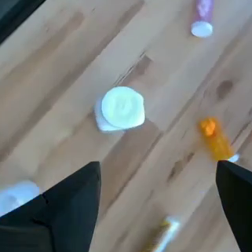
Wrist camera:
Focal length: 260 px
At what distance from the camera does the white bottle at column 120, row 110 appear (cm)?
Approx. 23.9 centimetres.
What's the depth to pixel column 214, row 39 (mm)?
Approx. 344 millimetres.
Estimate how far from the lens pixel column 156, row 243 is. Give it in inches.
Approx. 11.9 inches.
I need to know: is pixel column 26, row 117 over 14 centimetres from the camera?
Yep.
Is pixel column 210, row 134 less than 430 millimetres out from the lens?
Yep.
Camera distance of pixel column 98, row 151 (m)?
Approx. 0.313 metres.
